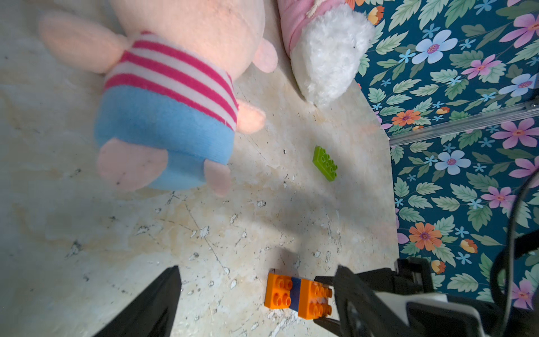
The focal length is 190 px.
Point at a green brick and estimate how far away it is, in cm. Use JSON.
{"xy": [322, 160], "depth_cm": 32.7}
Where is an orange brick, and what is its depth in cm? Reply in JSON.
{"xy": [279, 283], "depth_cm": 21.2}
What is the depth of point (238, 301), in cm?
18.7
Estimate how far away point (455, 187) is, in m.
0.650
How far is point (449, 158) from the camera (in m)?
0.686
